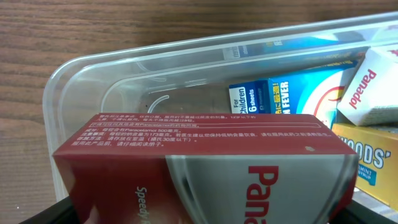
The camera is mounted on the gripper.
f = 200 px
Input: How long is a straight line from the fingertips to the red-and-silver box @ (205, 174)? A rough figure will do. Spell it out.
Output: four centimetres
